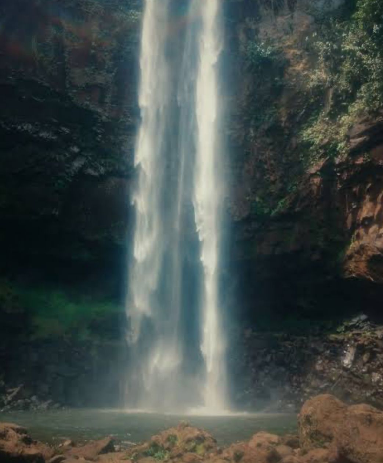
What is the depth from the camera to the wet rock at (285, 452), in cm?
844.9
